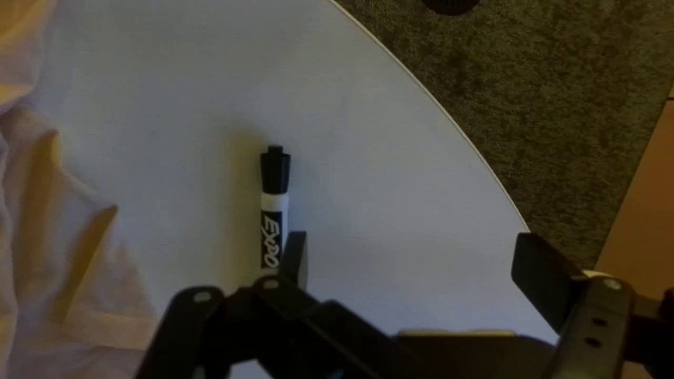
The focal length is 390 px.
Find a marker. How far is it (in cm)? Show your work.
Pixel: (275, 159)
Edge pixels: (260, 208), (287, 208)
Apparent span = 287 − 260 = 27 px
Real span ≈ 1.7 cm
Depth = focal length × real span / apparent span = 390 × 1.7 / 27 = 24.6 cm
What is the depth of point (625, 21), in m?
1.121
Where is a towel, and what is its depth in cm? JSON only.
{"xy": [76, 307], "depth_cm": 22.3}
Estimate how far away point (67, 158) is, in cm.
21.0
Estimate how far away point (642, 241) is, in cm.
120.3
